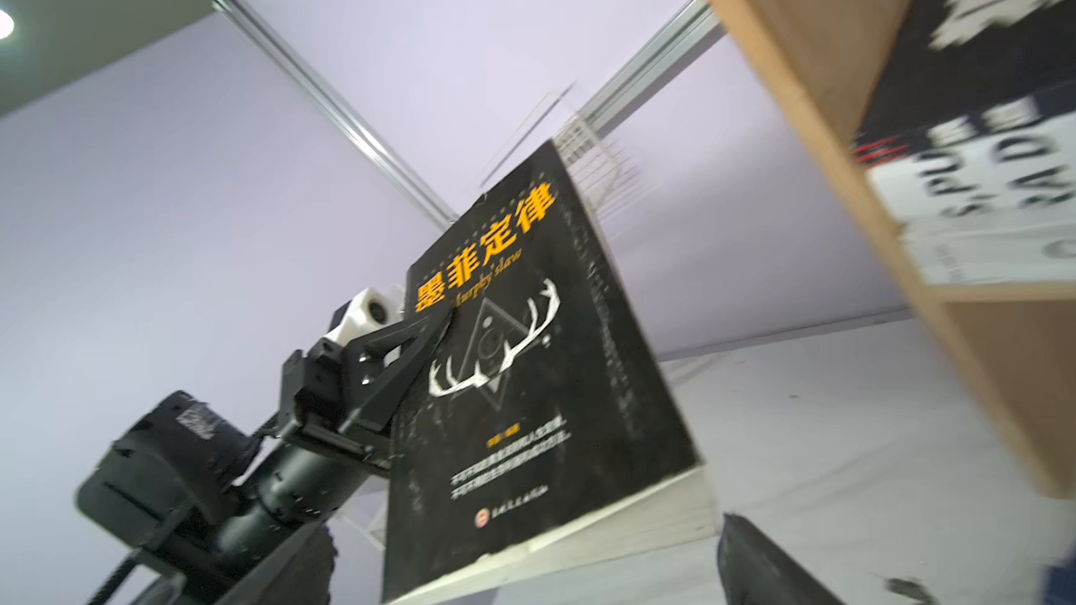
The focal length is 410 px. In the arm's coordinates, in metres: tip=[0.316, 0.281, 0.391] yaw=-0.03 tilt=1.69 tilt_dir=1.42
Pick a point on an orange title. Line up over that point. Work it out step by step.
Orange title: pixel (498, 240)
Where the gripper would land: below the picture
Error right in the picture ≈ 0.022 m
Error up in the picture ≈ 0.165 m
Picture right, in the arm's axes = (cos(yaw), sin(yaw)) = (cos(-0.03), sin(-0.03)) = (1.000, -0.030)
Picture up, in the arm's axes = (-sin(yaw), cos(yaw)) = (0.030, 1.000)
Move = error right × picture right + error up × picture up = 0.022 × (1.000, -0.030) + 0.165 × (0.030, 1.000) = (0.027, 0.164) m
Goal = tip + move = (0.316, 0.281) + (0.027, 0.164) = (0.343, 0.445) m
Length of the move = √(0.027² + 0.164²) = 0.166 m
Lined up to begin with (within 0.02 m)? 0.166 ≥ 0.02, so no
